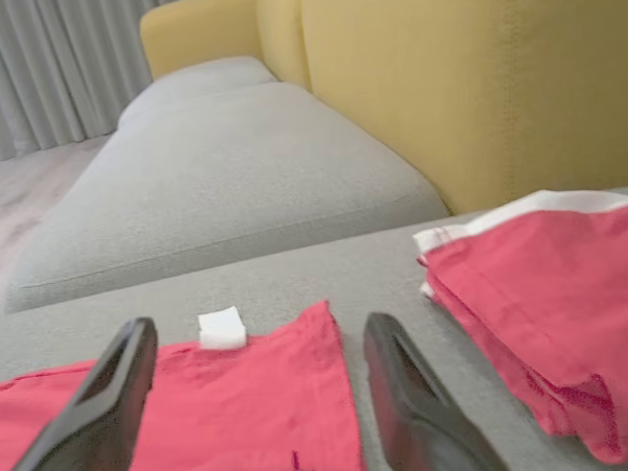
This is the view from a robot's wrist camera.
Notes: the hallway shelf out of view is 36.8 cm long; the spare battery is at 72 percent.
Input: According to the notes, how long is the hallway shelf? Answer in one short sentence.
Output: The hallway shelf is 36.8 cm long.
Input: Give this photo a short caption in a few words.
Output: Red fabric on a grey and yellow sofa
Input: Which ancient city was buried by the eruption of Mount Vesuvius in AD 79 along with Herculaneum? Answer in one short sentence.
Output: Pompeii was buried by that eruption along with Herculaneum.
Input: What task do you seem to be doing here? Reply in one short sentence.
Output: You seem to be handling or folding pieces of red fabric on a sofa.
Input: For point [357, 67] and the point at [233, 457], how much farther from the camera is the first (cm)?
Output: 82.2 cm
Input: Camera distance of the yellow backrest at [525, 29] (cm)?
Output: 52.8 cm
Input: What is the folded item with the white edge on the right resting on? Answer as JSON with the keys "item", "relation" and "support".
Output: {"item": "folded red cloth with a white edge", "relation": "on", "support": "grey sofa seat"}
